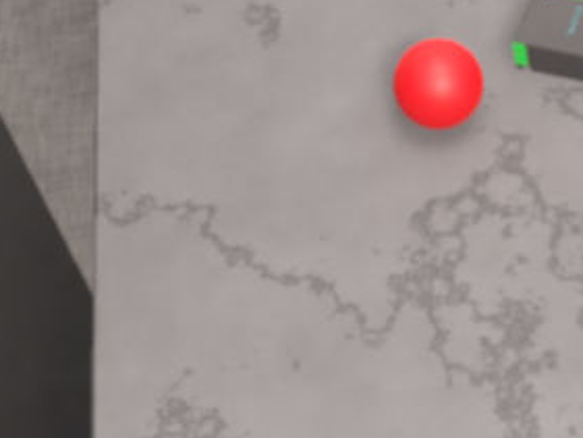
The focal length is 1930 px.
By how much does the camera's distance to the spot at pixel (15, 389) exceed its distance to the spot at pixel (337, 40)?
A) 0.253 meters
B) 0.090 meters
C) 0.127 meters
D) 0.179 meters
A
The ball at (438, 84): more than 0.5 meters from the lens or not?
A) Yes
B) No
A
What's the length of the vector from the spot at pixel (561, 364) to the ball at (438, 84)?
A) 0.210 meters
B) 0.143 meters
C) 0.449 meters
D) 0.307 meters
B
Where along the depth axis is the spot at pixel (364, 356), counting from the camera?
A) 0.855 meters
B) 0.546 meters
A
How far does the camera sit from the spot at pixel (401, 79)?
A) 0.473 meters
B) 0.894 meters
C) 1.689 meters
B
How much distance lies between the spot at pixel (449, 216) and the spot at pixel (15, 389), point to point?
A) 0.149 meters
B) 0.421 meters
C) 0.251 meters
B
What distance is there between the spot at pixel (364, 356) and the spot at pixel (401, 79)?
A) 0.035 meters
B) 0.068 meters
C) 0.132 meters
C
